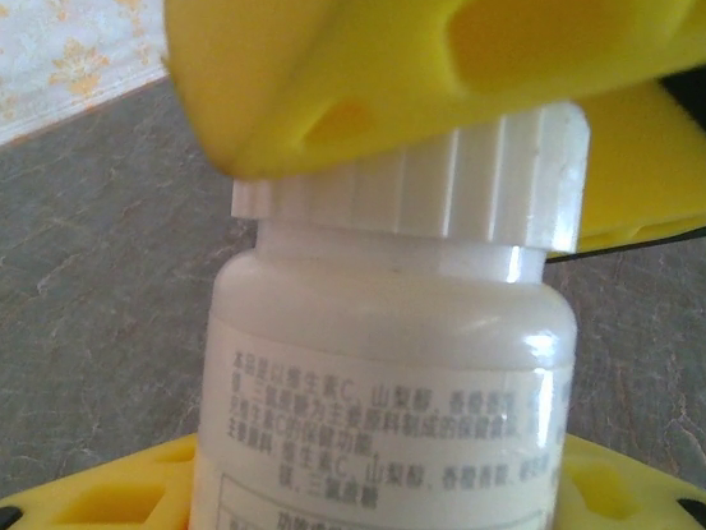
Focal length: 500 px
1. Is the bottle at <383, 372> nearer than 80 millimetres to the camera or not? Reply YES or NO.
YES.
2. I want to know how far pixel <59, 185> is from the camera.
395 millimetres.
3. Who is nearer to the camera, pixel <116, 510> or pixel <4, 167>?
Pixel <116, 510>.
